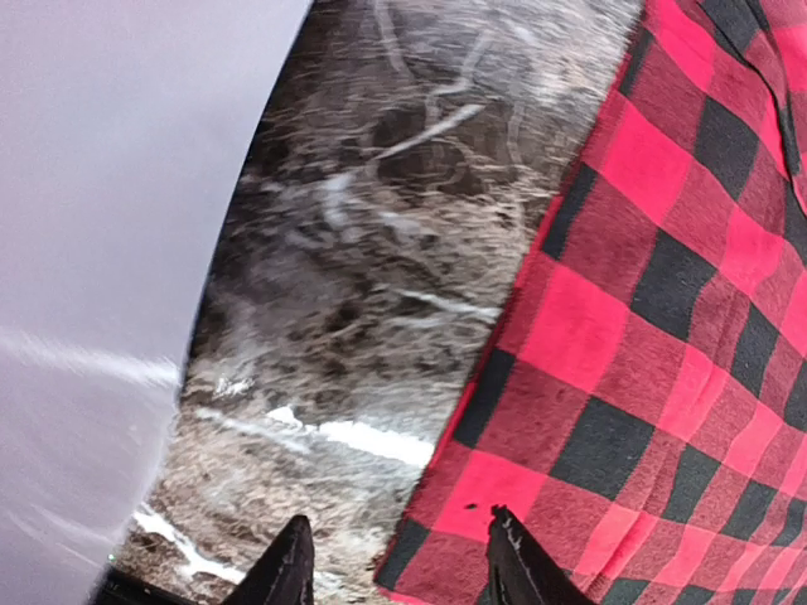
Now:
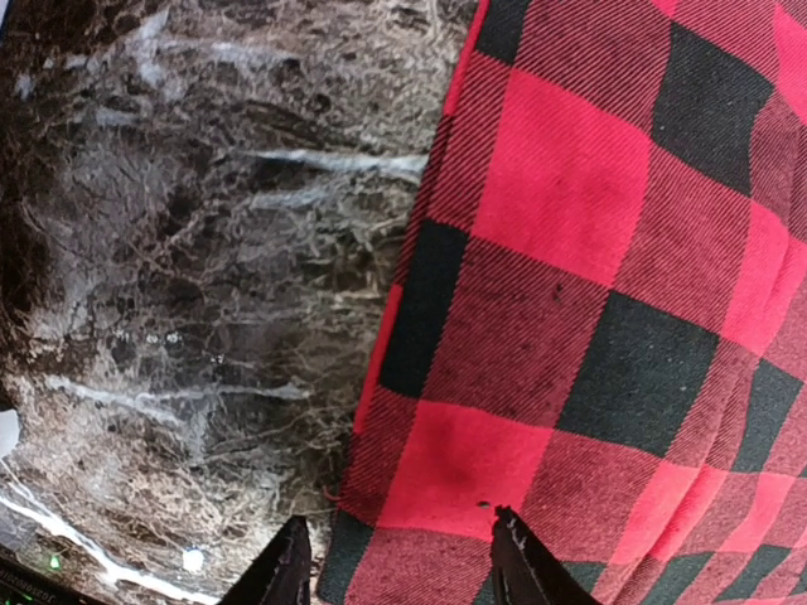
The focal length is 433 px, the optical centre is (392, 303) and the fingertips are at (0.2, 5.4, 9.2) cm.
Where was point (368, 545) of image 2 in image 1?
[421, 544]
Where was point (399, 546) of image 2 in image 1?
[440, 546]
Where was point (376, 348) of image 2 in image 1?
[454, 416]
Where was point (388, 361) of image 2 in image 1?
[460, 424]
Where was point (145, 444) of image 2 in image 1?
[274, 465]
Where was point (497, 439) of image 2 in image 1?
[513, 478]
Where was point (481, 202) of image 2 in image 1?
[526, 340]
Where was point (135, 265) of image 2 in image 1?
[302, 345]
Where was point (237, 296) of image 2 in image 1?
[373, 376]
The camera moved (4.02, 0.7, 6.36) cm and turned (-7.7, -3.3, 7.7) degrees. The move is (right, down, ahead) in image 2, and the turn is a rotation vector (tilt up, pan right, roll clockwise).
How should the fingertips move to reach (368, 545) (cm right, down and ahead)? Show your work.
Match in image 1: (421, 544)
Lens distortion: too large to triangulate
Estimated depth ~ 10.8 cm
Right of the camera ~ -0.7 cm
Down from the camera ~ 6.7 cm
From the fingertips = (right, down, depth) - fingertips = (-0.7, 6.7, 10.8) - (0.2, 5.4, 9.2) = (-0.9, 1.3, 1.6) cm
Would closing now pinch that exact spot? no
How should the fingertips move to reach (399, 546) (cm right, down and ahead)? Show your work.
Match in image 1: (440, 546)
Lens distortion: too large to triangulate
Estimated depth ~ 10.8 cm
Right of the camera ~ 0.2 cm
Down from the camera ~ 6.8 cm
From the fingertips = (right, down, depth) - fingertips = (0.2, 6.8, 10.8) - (0.2, 5.4, 9.2) = (0.0, 1.4, 1.6) cm
Would closing now pinch that exact spot? no
